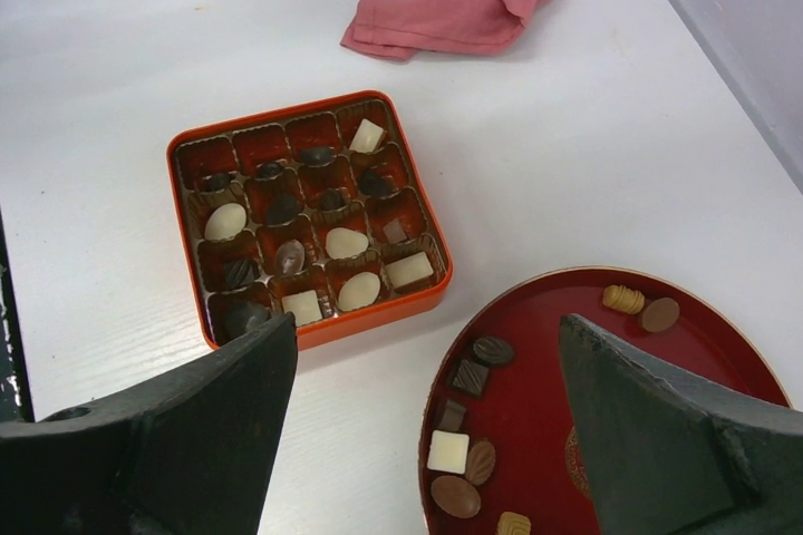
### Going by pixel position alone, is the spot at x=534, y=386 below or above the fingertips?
The spot at x=534, y=386 appears below the fingertips in the camera image.

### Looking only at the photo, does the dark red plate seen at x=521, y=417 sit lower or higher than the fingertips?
The dark red plate seen at x=521, y=417 is lower in the photo.

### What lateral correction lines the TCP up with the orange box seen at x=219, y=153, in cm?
Approximately 17.1 cm left.

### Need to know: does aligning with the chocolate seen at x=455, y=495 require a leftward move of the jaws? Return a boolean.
false

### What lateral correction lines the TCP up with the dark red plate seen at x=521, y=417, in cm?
Just about 7.2 cm right.

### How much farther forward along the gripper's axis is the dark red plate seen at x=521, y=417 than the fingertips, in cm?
6.6 cm along the approach axis.

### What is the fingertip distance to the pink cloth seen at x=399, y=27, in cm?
Around 40.8 cm to the pink cloth seen at x=399, y=27.

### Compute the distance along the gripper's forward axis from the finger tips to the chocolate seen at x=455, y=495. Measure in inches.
0.4 in along the approach axis.

